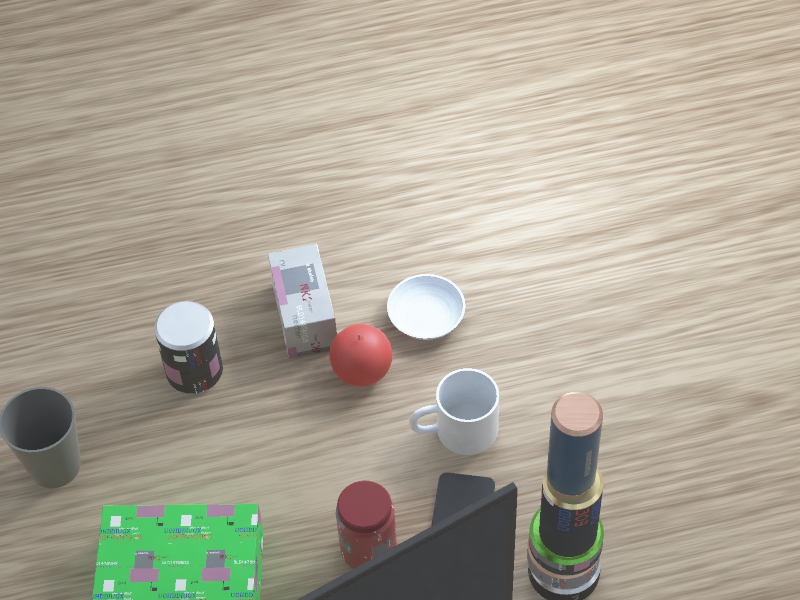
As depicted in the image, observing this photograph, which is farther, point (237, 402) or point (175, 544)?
point (237, 402)

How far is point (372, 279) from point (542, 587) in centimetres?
51.2

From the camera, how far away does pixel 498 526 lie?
169.4cm

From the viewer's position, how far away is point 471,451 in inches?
85.43

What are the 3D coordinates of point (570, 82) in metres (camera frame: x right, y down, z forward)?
(0.247, -0.315, 2.527)

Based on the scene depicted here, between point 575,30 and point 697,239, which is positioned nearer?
point 697,239

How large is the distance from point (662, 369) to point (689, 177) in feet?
1.05

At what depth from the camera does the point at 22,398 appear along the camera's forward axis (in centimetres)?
212.2

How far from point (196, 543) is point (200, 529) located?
19mm

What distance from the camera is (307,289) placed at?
224.3 cm

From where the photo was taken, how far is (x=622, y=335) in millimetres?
2272

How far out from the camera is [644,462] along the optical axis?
2163 millimetres

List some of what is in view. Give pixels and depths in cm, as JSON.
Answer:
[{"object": "box", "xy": [302, 300], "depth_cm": 223.3}, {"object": "jar", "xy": [365, 522], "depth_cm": 199.9}]

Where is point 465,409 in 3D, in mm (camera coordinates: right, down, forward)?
(83, 139, 2210)

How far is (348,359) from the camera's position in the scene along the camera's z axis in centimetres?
218.7

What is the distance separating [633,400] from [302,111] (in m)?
0.66

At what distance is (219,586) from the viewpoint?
6.594 ft

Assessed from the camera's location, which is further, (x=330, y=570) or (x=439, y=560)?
(x=330, y=570)
